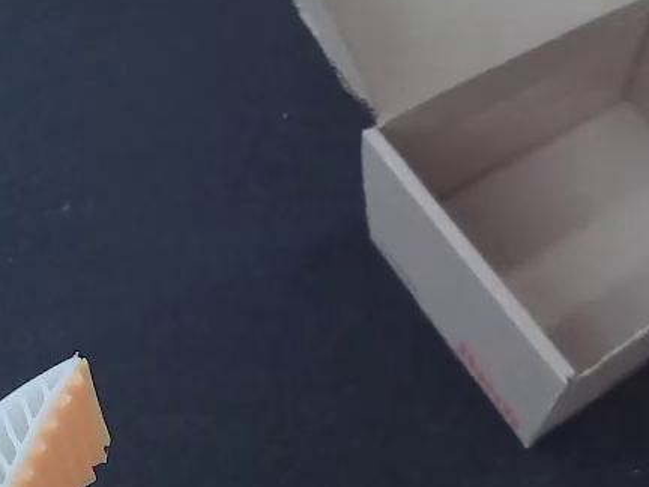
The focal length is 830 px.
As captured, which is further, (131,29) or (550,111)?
(131,29)

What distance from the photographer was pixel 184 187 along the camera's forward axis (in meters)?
0.422

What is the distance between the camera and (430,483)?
343mm

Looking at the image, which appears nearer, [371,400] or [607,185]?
[371,400]

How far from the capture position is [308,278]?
394mm

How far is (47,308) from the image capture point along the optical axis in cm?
39.2

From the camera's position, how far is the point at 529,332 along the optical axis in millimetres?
279

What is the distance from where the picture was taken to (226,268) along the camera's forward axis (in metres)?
0.399

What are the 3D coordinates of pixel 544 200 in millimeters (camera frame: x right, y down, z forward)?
(110, -22, 406)

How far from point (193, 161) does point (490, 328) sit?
0.636 feet

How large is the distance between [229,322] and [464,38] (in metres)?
0.167

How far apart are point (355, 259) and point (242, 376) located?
7.9 centimetres

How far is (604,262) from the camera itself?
387 mm

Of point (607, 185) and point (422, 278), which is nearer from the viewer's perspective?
point (422, 278)

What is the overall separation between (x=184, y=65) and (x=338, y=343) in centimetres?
19.3

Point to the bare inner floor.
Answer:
(603, 233)

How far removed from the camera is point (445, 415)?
358 millimetres

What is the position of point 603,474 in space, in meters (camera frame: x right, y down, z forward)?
(0.121, 0.103, 0.339)
